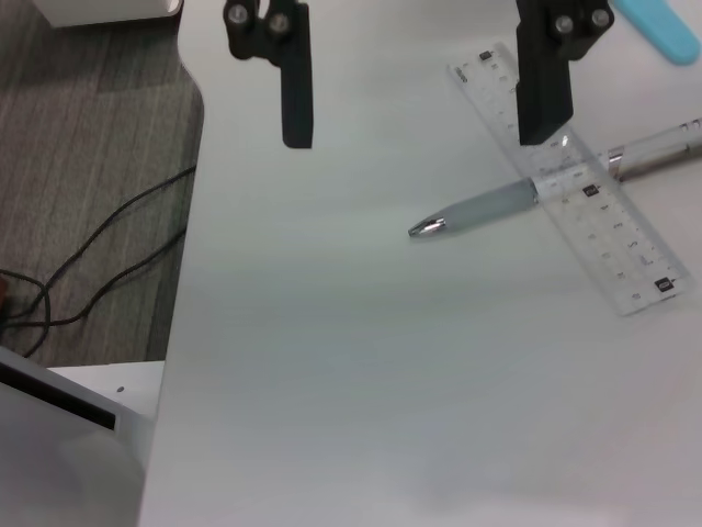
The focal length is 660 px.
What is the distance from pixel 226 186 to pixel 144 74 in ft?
3.996

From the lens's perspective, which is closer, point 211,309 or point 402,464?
point 402,464

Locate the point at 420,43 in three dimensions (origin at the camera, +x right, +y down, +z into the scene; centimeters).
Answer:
(3.2, -11.4, 34.3)

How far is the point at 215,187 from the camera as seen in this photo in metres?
0.330

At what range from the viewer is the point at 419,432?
252 mm

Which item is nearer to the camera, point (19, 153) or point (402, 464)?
point (402, 464)

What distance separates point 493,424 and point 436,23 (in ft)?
0.688

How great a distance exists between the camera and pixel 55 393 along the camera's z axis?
512 millimetres

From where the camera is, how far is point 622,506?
226mm

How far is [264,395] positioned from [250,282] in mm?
54

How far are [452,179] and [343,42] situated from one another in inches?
4.31

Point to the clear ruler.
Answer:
(576, 187)

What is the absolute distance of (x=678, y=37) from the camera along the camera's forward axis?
30.2 cm

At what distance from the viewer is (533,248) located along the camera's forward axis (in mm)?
276

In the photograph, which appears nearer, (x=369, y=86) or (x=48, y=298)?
(x=369, y=86)

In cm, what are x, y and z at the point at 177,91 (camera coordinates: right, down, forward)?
(-37.3, -35.7, 137.6)

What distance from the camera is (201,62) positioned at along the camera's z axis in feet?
1.225

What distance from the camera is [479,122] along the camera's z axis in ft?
1.023

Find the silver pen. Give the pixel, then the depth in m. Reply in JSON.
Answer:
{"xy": [494, 202], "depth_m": 0.281}
